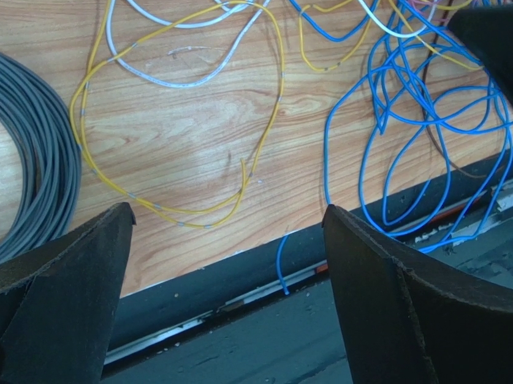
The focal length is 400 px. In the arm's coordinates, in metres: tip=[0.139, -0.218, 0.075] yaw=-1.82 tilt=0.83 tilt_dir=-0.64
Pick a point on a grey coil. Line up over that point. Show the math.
Grey coil: pixel (51, 145)
Where the gripper would land: (177, 188)
Offset right in the image ~ -0.061 m
Offset up in the image ~ 0.024 m
Image right, in the arm's axes = (cos(yaw), sin(yaw)) = (cos(-1.82), sin(-1.82)) = (-0.247, -0.969)
Image up, in the arm's axes = (-sin(yaw), cos(yaw)) = (0.969, -0.247)
Move = offset right * image right + offset up * image up = -0.061 * (-0.247, -0.969) + 0.024 * (0.969, -0.247) = (0.038, 0.053) m
New position = tip + move = (0.139, -0.218) + (0.038, 0.053) = (0.177, -0.165) m
Distance to move = sqrt(0.038**2 + 0.053**2) = 0.065 m
Lined up already (within 0.02 m)? 0.065 >= 0.02, so no
